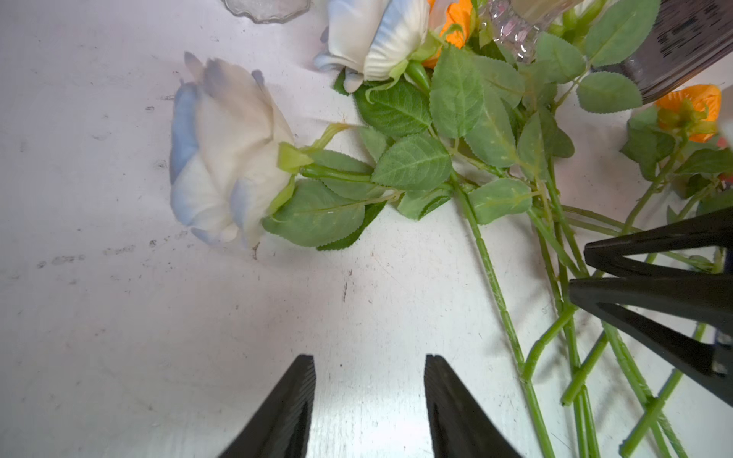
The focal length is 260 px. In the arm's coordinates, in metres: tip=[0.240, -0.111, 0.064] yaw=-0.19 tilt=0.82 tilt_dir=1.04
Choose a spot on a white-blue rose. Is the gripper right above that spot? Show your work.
White-blue rose: pixel (221, 158)
Spot straight below the gripper: (334, 348)
Error right in the image ≈ -0.057 m
Error up in the image ≈ 0.070 m
Image right, in the arm's axes = (cos(yaw), sin(yaw)) = (cos(-0.19), sin(-0.19)) = (0.982, -0.189)
Image up, in the arm's axes = (-sin(yaw), cos(yaw)) = (0.189, 0.982)
Move = error right · image right + error up · image up = -0.057 · (0.982, -0.189) + 0.070 · (0.189, 0.982) = (-0.043, 0.080) m
Target = tip + move = (0.240, -0.111) + (-0.043, 0.080) = (0.197, -0.031) m
Length of the move = √((-0.043)² + 0.080²) = 0.091 m
Lined up (within 0.02 m)? 0.091 ≥ 0.02, so no
